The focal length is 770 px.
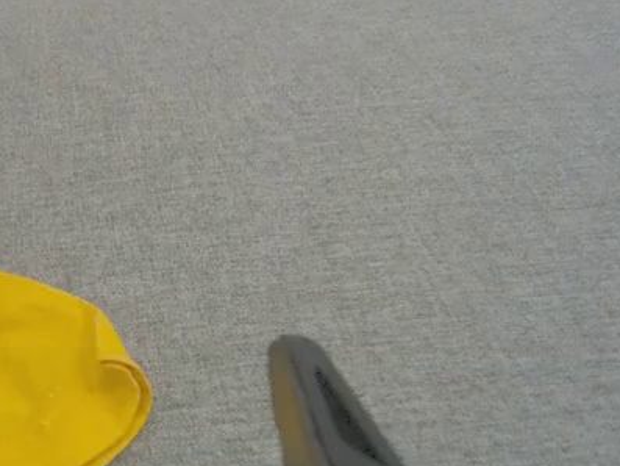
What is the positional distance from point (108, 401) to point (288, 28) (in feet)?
0.59

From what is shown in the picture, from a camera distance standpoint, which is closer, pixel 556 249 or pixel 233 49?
pixel 556 249

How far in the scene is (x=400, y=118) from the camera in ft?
0.81

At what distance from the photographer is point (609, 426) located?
0.17 meters

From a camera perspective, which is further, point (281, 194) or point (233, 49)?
point (233, 49)

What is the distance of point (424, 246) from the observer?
20.6cm

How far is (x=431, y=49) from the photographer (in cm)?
28.5

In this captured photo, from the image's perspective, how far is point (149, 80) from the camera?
255 mm

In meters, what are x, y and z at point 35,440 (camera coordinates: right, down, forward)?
(-0.052, 0.041, 0.142)

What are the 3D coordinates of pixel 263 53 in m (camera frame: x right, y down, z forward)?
(-0.016, -0.061, 0.273)

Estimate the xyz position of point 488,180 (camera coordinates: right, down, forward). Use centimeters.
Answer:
(4.6, -1.3, 23.0)

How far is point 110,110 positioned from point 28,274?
7.8cm

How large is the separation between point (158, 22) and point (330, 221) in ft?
0.42

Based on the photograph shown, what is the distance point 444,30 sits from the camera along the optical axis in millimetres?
298

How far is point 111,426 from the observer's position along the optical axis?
5.79 inches

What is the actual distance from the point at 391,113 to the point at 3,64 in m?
0.13

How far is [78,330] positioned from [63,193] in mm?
58

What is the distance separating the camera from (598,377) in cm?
18.4

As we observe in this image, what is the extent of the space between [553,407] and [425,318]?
0.101 feet

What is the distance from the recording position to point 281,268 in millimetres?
191
